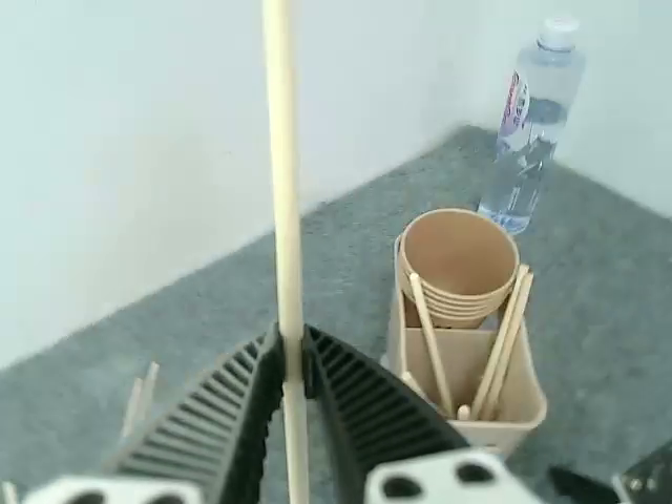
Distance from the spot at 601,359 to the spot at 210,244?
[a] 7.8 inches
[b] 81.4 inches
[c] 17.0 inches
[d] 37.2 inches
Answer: c
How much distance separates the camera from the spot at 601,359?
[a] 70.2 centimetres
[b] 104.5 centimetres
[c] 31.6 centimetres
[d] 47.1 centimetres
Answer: d
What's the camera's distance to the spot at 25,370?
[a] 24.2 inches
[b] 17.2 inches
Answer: b
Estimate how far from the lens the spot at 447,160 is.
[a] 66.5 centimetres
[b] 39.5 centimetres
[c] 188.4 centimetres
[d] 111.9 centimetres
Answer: a
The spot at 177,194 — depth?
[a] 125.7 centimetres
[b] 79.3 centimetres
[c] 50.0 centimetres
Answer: c
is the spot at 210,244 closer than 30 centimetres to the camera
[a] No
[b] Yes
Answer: a
